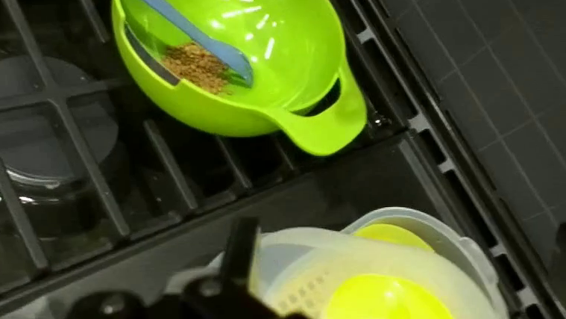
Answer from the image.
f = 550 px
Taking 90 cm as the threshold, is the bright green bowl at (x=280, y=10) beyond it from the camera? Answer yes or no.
no
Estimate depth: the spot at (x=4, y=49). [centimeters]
44.6 cm
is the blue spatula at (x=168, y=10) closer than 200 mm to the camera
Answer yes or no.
no
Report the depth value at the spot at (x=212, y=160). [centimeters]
48.1 cm
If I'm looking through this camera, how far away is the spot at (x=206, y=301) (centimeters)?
11.0 cm
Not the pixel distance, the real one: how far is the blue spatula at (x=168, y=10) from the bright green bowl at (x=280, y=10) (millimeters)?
105 mm
